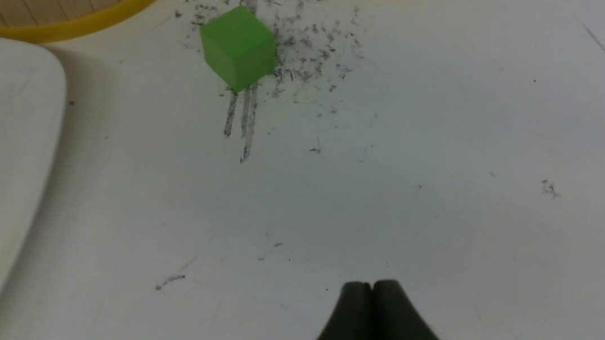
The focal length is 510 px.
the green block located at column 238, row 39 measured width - 4.8 cm
